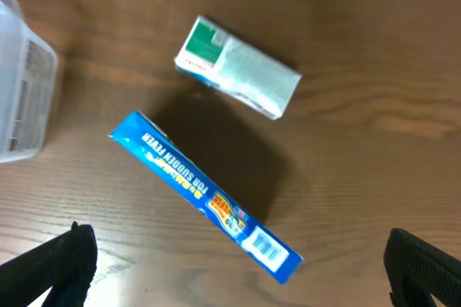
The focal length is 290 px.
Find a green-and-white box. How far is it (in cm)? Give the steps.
Pixel: (217, 58)
Edge pixels: (186, 40), (290, 98)
Size in the image = √((290 − 186)² + (98 − 40)²) = 119 px
Actual size ≈ 11.6 cm
Depth = focal length × actual size ÷ size in the image = 290 × 11.6 ÷ 119 = 28.3 cm
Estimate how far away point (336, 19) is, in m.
0.33
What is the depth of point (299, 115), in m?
0.32
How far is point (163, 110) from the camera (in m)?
0.30
